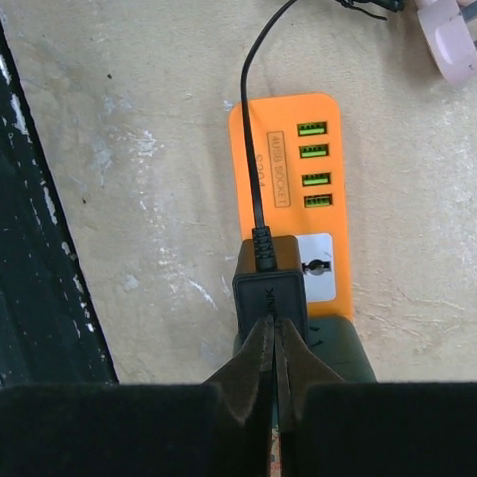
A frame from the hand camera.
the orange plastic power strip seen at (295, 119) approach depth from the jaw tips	8cm
